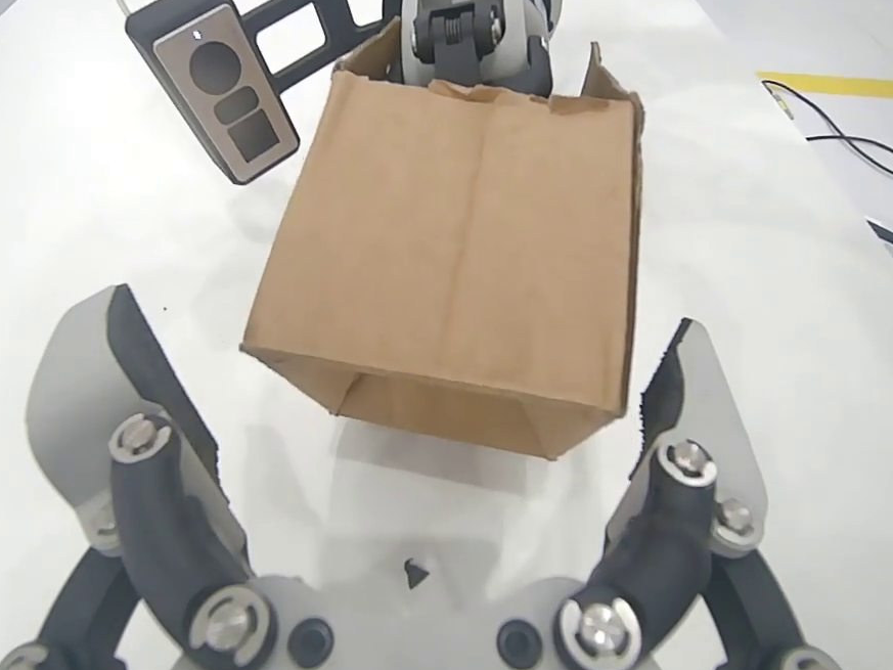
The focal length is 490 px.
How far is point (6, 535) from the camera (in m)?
0.159
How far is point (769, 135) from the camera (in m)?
0.318
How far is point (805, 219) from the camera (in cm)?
27.1
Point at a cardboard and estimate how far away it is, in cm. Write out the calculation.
Location: (448, 280)
Edges: (291, 195), (636, 264)
Span in the image = sqrt((636 - 291)^2 + (264 - 195)^2) = 352 px
Real span ≈ 7.8 cm
Distance = focal length * real span / span in the image = 490 * 7.8 / 352 = 10.9 cm
